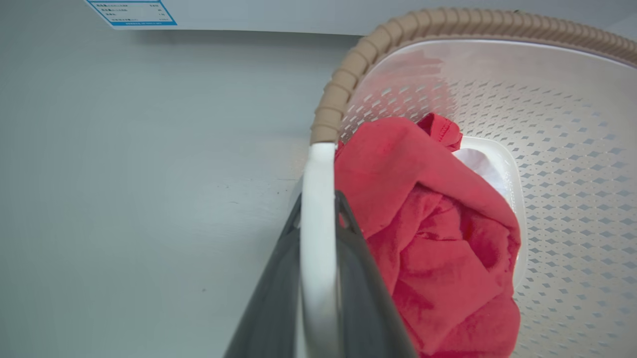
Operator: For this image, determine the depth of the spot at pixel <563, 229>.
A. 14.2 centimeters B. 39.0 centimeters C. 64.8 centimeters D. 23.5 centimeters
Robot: D
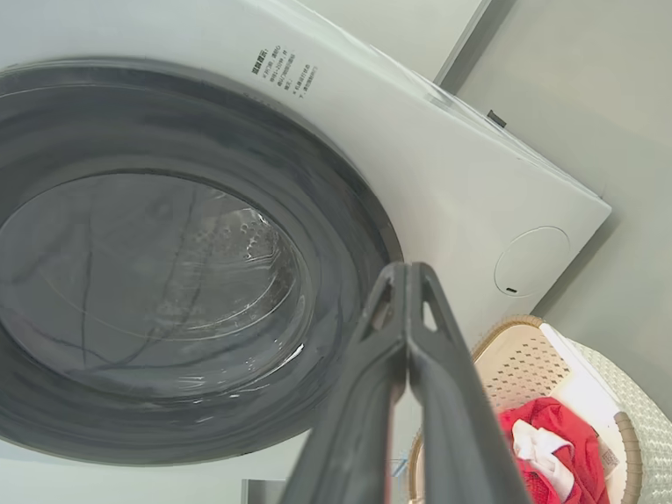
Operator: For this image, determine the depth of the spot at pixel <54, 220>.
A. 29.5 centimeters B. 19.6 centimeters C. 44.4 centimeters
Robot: C
